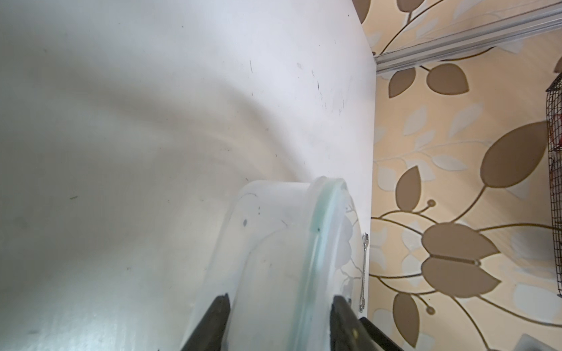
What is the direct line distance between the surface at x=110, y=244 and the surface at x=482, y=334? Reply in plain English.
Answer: Between the surface at x=110, y=244 and the surface at x=482, y=334, the distance is 67.4 cm.
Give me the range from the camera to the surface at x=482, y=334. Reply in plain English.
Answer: The surface at x=482, y=334 is at a depth of 45.9 cm.
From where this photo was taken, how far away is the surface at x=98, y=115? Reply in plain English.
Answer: The picture puts the surface at x=98, y=115 at a depth of 10.7 cm.
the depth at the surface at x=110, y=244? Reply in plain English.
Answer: The surface at x=110, y=244 has a depth from the camera of 11.0 cm.
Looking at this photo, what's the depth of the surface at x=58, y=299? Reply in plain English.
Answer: The range from the camera to the surface at x=58, y=299 is 9.4 cm.
